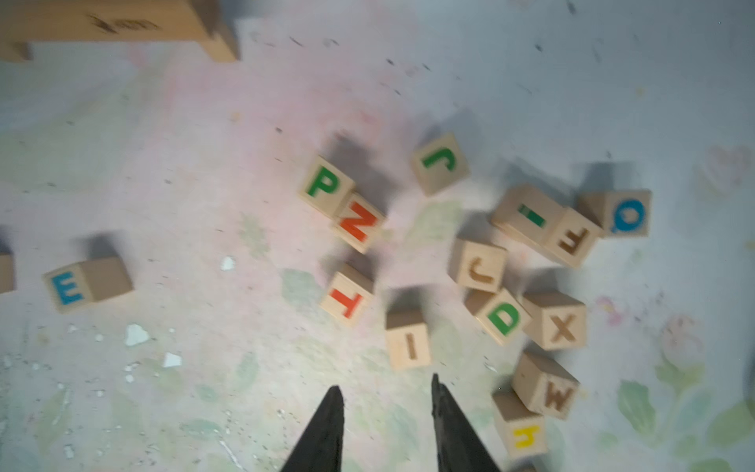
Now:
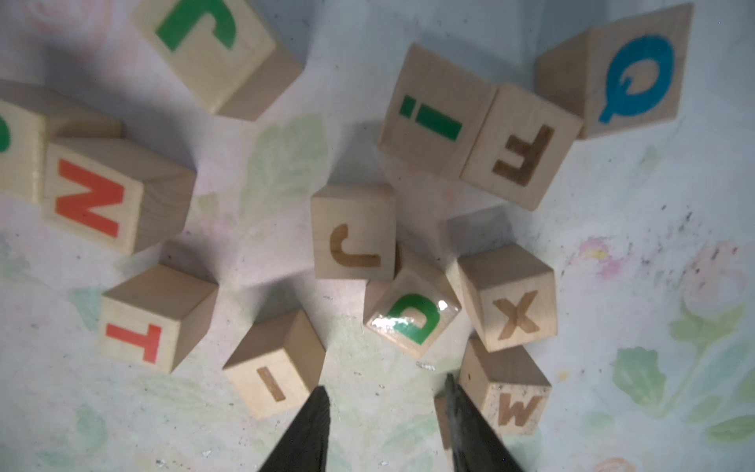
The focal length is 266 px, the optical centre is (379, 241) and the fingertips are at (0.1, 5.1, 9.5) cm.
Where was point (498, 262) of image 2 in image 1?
[550, 297]
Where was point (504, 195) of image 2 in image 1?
[561, 259]
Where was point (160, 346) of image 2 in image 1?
[357, 308]
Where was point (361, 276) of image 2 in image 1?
[481, 287]
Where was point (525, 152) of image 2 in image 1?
[575, 239]
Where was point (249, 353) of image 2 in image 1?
[402, 323]
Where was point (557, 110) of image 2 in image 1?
[590, 223]
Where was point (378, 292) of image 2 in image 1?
[486, 299]
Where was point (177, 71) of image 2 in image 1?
[416, 173]
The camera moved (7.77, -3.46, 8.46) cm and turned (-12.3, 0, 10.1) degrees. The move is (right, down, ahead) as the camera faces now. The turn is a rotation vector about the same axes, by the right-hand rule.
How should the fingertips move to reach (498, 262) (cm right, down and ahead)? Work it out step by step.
Same point in image 1: (550, 297)
Lens distortion: small
Corrected for the turn = (550, 297) rotated by (12.3, 0, -10.1) degrees = (550, 209)
Disparity in y = 209 - 262 = -53 px
Pixels from centre = 209 - 241 = -32 px
Depth = (focal length * move down - pixels from centre * move ahead) / disparity = (266 * (-3.46) - (-32) * 8.46) / (-53) = (-920.36 - (-270.72)) / (-53) = -649.64 / (-53) = 12.3 cm
Right of the camera = (x - centre x) * depth / focal length = (498 - 379) * 12.3 / 266 = 5.5 cm
Down from the camera = (y - centre y) * depth / focal length = (262 - 241) * 12.3 / 266 = 1.0 cm
From the fingertips = (right, down, depth) - fingertips = (5.5, 1.0, 12.3) - (0.1, 5.1, 9.5) = (5.4, -4.1, 2.8) cm
Would closing now pinch that exact spot? no
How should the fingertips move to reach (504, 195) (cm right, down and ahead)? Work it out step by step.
Same point in image 1: (561, 259)
Lens distortion: small
Corrected for the turn = (561, 259) rotated by (12.3, 0, -10.1) degrees = (560, 169)
Disparity in x = 560 - 504 = 56 px
Pixels from centre = 560 - 379 = 181 px
Depth = (focal length * move right - pixels from centre * move ahead) / disparity = (266 * 7.77 - 181 * 8.46) / 56 = (2066.82 - 1531.26) / 56 = 535.56 / 56 = 9.6 cm
Right of the camera = (x - centre x) * depth / focal length = (504 - 379) * 9.6 / 266 = 4.5 cm
Down from the camera = (y - centre y) * depth / focal length = (195 - 241) * 9.6 / 266 = -1.7 cm
From the fingertips = (right, down, depth) - fingertips = (4.5, -1.7, 9.6) - (0.1, 5.1, 9.5) = (4.4, -6.8, 0.1) cm
Would closing now pinch that exact spot? no
